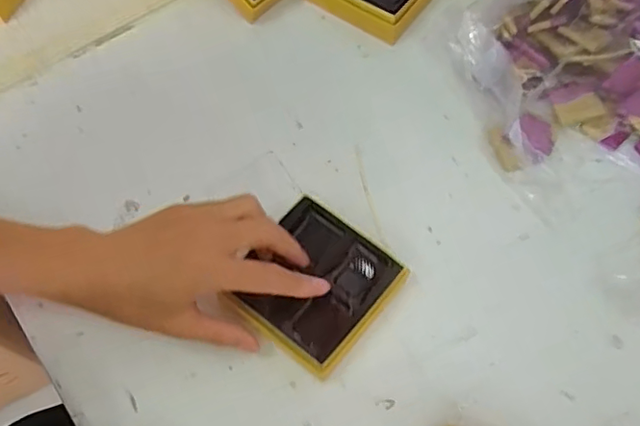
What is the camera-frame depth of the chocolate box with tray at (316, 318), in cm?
38.3
